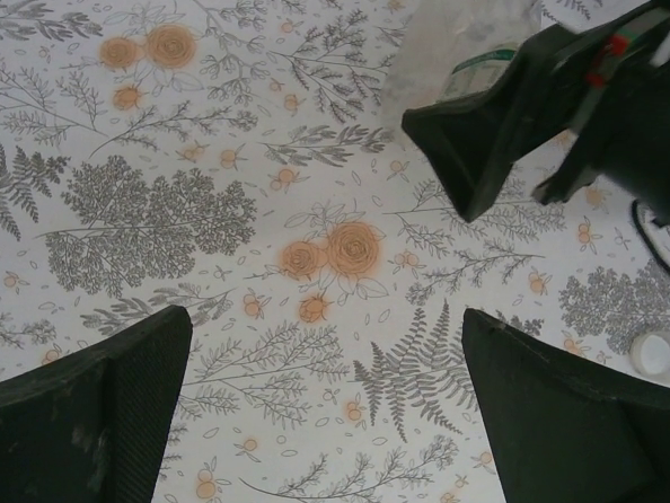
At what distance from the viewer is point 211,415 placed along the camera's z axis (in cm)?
31.3

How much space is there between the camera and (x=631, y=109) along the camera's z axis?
0.617ft

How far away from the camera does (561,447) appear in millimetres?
85

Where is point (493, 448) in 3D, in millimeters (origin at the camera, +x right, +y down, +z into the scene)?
(43, 54, 120)

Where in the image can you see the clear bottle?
(449, 45)

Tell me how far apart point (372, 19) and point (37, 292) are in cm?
34.6

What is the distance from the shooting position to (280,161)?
0.352 meters

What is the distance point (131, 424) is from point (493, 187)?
0.190 meters

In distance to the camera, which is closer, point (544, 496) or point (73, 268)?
point (544, 496)

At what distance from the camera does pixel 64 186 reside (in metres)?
0.326

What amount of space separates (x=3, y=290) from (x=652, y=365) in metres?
0.506

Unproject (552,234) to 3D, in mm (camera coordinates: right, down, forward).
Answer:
(181, -14, 373)

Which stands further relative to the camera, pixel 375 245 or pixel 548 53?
pixel 375 245

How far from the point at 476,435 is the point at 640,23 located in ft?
0.923

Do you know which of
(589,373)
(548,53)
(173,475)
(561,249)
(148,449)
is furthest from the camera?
(561,249)

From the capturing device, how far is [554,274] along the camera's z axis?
1.203 ft

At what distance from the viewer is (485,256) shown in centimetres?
36.1

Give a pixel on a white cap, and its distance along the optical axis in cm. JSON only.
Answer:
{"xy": [654, 352], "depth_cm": 36.5}

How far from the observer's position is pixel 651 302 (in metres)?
0.374
